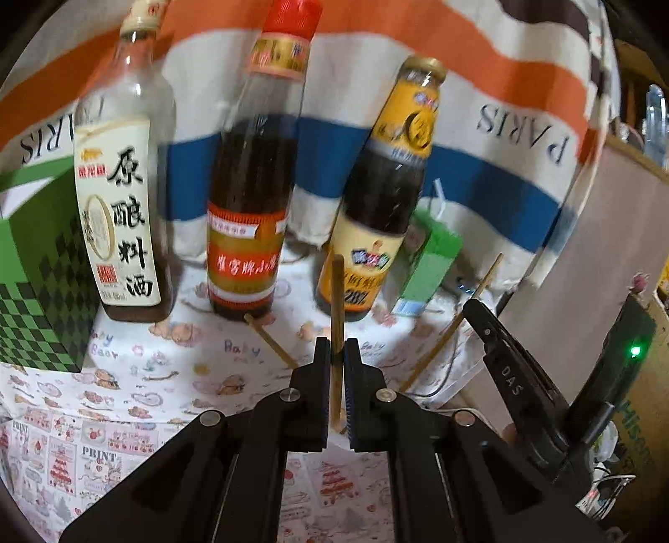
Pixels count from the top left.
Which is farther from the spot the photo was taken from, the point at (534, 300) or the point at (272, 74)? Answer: Looks like the point at (534, 300).
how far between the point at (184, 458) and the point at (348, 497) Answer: Straight line: 0.270 m.
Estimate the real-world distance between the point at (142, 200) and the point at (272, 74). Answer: It's about 0.112 m.
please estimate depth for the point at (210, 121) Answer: The depth is 0.136 m.
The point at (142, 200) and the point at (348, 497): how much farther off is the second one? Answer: Around 0.093 m, I think.
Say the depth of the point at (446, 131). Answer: 0.209 m from the camera.
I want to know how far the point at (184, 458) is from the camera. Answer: It's 0.048 m away.
